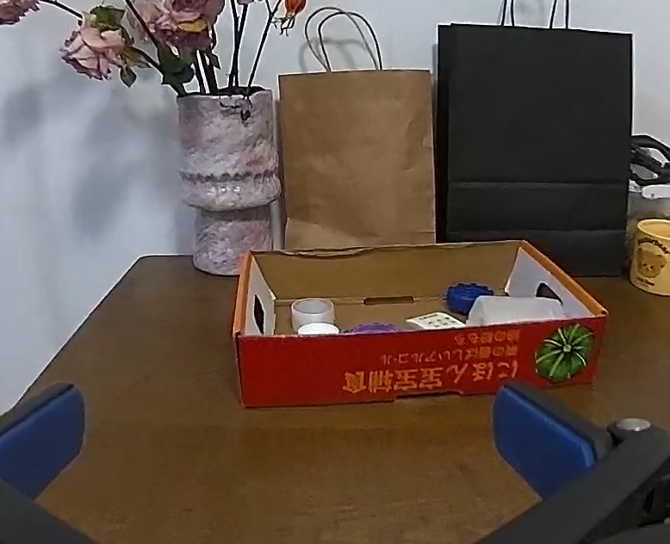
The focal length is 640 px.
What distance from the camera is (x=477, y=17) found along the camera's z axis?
820 millimetres

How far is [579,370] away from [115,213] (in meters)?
0.690

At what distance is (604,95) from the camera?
2.445 feet

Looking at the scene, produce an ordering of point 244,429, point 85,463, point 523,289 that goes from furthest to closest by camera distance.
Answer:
point 523,289
point 244,429
point 85,463

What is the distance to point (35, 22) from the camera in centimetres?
82.6

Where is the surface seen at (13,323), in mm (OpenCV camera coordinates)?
(-543, 94, 995)

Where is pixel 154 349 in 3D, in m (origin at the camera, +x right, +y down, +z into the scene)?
(-0.182, 0.080, 0.635)

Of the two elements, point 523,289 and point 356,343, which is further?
point 523,289

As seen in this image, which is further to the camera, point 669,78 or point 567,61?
point 669,78

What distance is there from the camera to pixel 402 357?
0.523 m

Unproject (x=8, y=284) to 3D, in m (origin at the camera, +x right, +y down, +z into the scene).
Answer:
(-0.540, 0.027, 0.971)

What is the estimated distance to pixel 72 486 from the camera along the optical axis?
42.2cm

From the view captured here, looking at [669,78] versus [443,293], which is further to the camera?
[669,78]

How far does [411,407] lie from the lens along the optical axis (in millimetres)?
533

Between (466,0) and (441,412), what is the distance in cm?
57.1

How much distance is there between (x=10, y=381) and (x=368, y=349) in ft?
2.644

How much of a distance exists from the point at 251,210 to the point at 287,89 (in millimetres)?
169

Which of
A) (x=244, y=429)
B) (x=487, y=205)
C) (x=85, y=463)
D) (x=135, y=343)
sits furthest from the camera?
(x=487, y=205)

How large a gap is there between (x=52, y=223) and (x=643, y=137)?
0.906 metres

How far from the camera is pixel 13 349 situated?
3.323ft

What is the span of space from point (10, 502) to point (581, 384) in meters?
0.559

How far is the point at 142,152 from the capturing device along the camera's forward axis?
89.4 cm

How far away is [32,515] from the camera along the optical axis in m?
0.069
